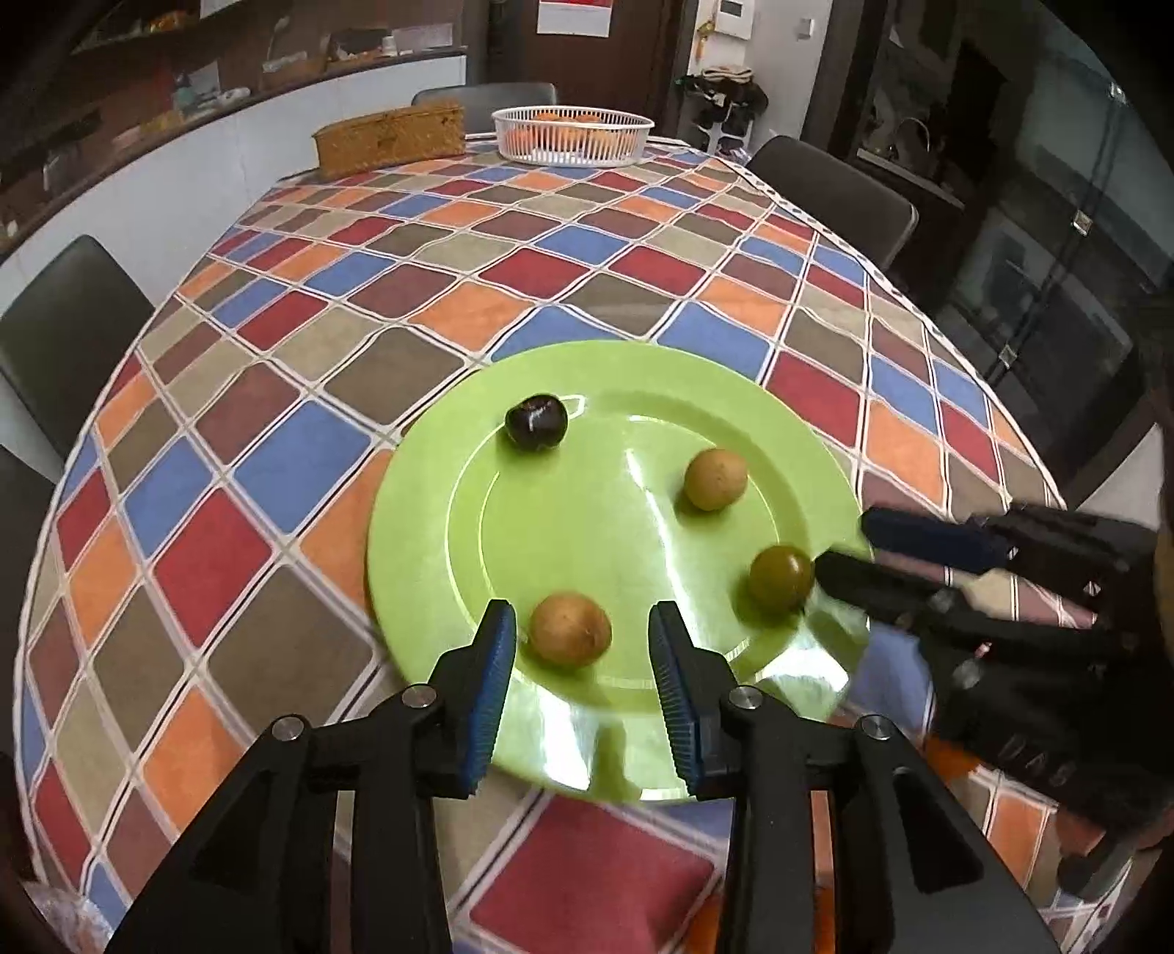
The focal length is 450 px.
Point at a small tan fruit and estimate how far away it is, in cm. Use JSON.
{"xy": [715, 478], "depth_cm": 18.6}
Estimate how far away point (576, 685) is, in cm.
15.0
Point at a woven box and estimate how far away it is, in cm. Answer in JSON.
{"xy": [393, 137], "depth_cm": 50.3}
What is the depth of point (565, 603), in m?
0.15
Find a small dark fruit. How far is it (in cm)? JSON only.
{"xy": [536, 425], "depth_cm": 19.5}
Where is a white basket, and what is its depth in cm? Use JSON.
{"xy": [609, 140], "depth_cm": 52.2}
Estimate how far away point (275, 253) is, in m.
0.35
